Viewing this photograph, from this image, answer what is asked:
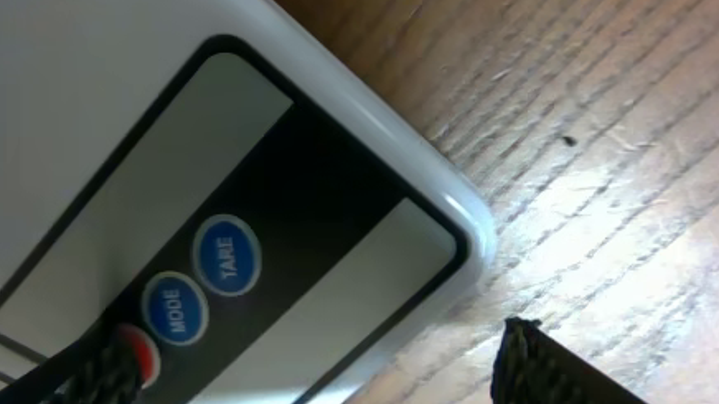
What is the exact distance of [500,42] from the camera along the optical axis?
96 millimetres

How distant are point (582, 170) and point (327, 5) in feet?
0.19

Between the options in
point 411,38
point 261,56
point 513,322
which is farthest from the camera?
point 513,322

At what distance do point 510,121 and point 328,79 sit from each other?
4.0cm

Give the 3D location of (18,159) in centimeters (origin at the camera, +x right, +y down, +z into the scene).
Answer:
(-5.1, -0.6, 7.6)

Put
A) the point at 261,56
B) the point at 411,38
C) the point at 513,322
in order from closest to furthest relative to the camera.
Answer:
the point at 261,56 < the point at 411,38 < the point at 513,322

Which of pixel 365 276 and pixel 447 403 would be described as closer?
pixel 365 276

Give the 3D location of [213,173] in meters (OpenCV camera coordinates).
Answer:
(-0.022, -0.004, 0.080)

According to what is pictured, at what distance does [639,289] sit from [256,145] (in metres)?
0.09

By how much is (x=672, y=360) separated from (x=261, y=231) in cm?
9.6

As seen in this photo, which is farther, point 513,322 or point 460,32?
point 513,322

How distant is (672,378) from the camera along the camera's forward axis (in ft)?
0.41

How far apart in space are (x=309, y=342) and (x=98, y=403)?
0.04 metres

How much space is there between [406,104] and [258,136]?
0.106ft

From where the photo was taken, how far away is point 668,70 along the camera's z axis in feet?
0.33

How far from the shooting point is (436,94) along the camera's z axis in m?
0.10

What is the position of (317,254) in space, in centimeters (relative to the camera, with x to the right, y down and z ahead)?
(-0.7, 0.9, 8.8)

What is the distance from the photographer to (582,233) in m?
0.11

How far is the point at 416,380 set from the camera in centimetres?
12.1

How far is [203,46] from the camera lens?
7.2 centimetres

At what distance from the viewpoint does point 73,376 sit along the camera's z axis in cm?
7.5

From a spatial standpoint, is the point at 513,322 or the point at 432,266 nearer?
the point at 432,266

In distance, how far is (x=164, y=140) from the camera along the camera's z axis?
0.08 meters
